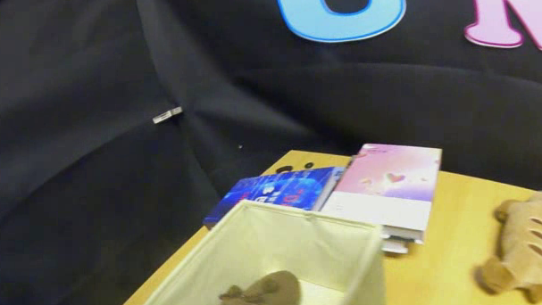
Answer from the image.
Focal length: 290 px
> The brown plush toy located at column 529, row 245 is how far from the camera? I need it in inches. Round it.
10 in
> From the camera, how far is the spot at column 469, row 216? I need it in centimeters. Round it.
42 cm
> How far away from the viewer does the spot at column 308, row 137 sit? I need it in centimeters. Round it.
89 cm
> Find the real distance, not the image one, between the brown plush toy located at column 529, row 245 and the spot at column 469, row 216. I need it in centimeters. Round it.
17 cm
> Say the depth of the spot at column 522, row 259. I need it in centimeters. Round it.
25 cm
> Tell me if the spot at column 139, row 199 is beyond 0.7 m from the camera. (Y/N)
Y
